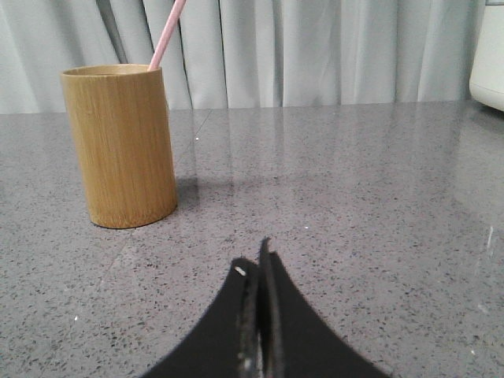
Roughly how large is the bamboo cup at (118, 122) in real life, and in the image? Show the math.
Actual span ≈ 15.0 cm
Edges: (110, 65), (133, 226)
Span in the image = √((133 - 110)² + (226 - 65)²) = 163 px
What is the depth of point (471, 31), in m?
0.679
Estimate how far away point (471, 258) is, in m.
0.279
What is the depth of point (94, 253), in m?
0.306
